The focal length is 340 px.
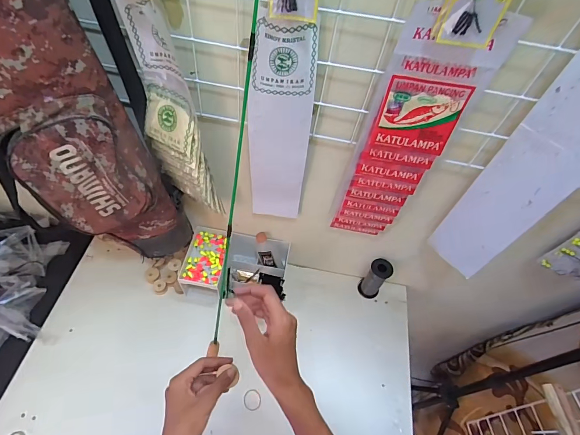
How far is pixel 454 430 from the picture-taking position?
1.090 m

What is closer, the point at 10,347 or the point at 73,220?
the point at 73,220

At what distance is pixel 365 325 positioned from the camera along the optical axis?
2.646ft

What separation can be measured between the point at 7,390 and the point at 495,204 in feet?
3.120

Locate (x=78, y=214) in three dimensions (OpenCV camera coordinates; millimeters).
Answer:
(-336, -5, 523)

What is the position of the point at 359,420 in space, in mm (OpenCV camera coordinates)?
(143, 420, 698)

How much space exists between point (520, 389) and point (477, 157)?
2.384 ft

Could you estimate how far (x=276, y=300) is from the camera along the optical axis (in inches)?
17.26

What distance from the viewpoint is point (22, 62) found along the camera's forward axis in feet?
1.226

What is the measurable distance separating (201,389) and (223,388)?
0.044 m

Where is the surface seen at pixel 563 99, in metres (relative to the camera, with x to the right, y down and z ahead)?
(0.309, -0.134, 0.402)

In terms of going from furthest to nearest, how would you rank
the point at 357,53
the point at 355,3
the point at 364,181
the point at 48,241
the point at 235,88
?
the point at 48,241, the point at 364,181, the point at 235,88, the point at 357,53, the point at 355,3

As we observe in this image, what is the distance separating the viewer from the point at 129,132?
50.4 cm

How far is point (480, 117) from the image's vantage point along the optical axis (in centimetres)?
48.1

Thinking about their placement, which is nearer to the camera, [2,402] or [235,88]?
[235,88]

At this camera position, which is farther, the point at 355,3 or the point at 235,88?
the point at 235,88

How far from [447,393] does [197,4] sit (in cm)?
111.2

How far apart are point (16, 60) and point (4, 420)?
65.6 cm

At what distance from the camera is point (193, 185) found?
56.8 cm

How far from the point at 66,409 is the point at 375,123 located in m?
0.778

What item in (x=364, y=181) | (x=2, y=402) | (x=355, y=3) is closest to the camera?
(x=355, y=3)

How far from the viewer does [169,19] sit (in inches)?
16.87

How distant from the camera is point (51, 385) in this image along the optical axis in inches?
25.91
